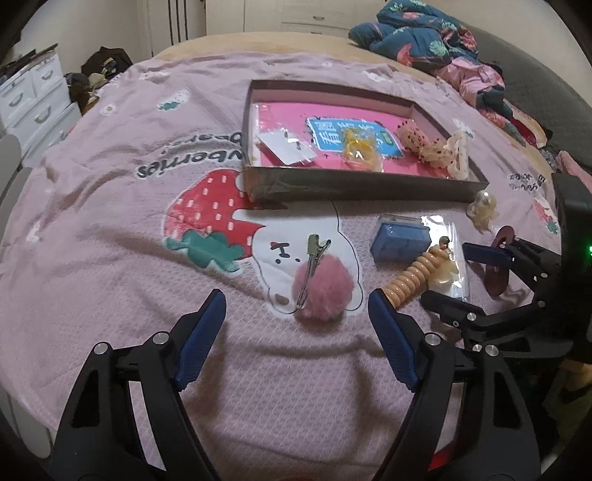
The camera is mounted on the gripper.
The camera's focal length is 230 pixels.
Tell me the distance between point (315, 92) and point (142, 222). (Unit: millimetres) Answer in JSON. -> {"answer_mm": 312}
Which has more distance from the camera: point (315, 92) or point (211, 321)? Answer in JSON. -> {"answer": "point (315, 92)"}
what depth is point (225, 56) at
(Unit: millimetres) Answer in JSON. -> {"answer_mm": 457}
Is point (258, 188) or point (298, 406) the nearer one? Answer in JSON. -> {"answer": "point (298, 406)"}
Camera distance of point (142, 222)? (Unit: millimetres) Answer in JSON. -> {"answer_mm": 168}
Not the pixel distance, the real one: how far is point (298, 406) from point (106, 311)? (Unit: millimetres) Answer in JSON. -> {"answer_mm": 152}
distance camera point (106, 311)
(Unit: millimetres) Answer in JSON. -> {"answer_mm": 121}
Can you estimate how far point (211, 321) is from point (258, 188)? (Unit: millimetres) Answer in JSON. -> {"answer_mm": 119}
